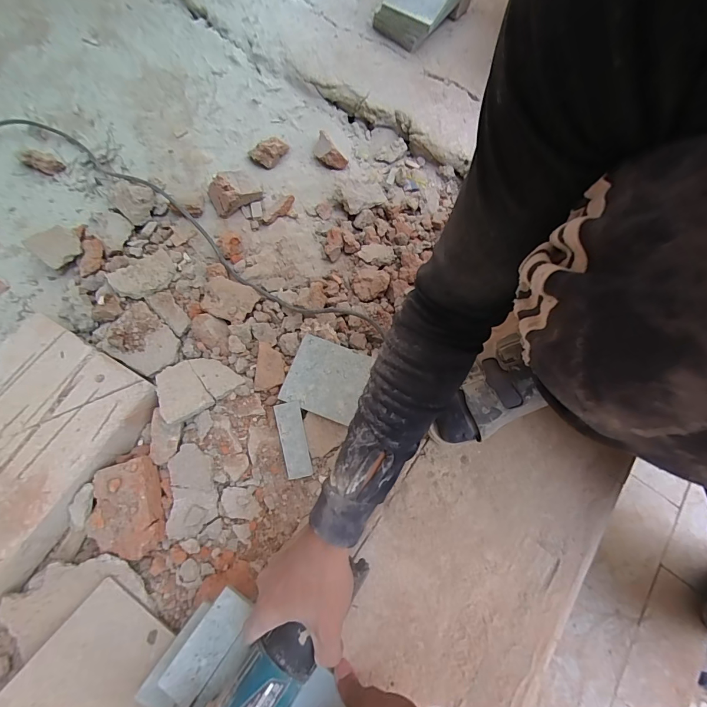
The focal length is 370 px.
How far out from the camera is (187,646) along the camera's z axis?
14.75 inches

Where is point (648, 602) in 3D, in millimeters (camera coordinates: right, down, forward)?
(465, 392, 584)

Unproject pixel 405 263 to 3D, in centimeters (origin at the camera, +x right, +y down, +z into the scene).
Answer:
(8.5, -14.7, 60.6)

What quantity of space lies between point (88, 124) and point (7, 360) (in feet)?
1.537

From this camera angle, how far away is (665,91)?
13.4 cm

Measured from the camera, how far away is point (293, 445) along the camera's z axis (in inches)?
19.51

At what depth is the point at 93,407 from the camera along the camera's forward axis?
46.0 centimetres

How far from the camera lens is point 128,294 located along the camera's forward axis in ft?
1.870

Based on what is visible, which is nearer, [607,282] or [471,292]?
[607,282]

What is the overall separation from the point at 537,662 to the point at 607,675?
267mm

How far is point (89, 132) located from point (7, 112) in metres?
0.157

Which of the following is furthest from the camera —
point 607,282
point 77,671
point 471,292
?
point 77,671

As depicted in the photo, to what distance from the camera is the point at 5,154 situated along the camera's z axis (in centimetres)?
65.3

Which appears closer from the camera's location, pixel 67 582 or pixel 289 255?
pixel 67 582

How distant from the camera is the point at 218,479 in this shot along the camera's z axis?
0.483 meters

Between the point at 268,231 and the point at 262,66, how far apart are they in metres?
0.350

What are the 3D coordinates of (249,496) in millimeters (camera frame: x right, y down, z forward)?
(-136, 187, 486)

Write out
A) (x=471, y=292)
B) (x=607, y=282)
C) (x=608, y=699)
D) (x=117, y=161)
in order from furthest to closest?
(x=117, y=161) → (x=608, y=699) → (x=471, y=292) → (x=607, y=282)

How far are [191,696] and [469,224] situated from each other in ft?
1.612

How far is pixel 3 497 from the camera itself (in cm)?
42.0

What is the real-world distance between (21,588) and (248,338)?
0.399 metres

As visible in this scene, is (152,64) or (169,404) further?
(152,64)

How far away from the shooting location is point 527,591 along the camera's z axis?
42.7 cm
